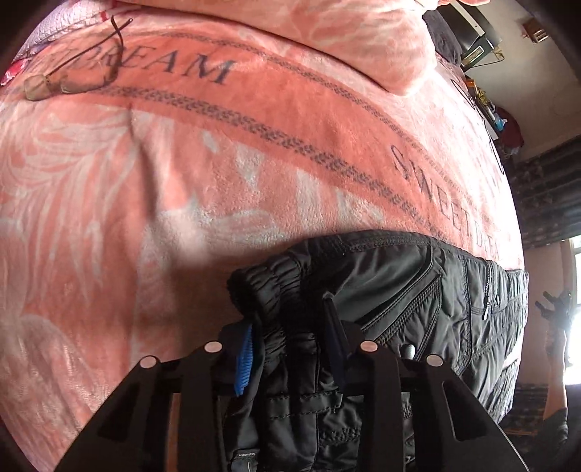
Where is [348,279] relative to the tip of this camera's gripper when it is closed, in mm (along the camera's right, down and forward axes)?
(36, -15, 1)

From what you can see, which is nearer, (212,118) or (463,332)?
(212,118)

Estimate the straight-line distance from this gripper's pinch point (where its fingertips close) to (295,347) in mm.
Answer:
26

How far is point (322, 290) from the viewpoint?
12.4cm

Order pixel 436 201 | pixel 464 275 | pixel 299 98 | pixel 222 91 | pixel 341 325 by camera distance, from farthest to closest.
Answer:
pixel 436 201 → pixel 464 275 → pixel 299 98 → pixel 222 91 → pixel 341 325

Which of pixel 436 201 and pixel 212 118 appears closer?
pixel 212 118

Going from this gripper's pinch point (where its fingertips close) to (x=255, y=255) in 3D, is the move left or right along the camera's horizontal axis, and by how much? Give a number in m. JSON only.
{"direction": "left", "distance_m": 0.020}

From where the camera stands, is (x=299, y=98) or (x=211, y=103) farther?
(x=299, y=98)

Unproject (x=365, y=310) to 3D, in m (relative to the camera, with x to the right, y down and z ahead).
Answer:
(0.051, 0.043, 0.140)

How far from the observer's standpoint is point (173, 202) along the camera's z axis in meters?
0.12

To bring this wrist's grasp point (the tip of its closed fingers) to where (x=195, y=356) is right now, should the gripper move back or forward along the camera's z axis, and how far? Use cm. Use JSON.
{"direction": "back", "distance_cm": 6.1}

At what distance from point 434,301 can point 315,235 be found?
0.406ft

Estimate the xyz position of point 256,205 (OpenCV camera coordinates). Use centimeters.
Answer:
(-2.1, -2.5, 13.4)

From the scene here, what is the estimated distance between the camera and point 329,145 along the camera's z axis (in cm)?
16.5

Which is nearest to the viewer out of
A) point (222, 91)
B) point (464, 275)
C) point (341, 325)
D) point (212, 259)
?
point (341, 325)

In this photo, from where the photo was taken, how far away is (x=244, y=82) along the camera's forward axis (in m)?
0.15

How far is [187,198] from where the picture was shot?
0.393 feet

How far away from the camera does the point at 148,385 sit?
5.2cm

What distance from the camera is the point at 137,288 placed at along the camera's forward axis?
0.330 ft

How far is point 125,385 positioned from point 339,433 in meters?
0.14

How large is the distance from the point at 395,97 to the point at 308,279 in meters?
0.30

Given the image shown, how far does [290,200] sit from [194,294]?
83 millimetres

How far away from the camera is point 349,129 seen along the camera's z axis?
180mm

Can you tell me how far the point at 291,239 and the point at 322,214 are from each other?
31mm

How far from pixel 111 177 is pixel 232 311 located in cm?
11.4

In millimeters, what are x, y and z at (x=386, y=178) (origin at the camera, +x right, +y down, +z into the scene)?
(89, -63, 184)

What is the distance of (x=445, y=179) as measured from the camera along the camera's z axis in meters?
0.25
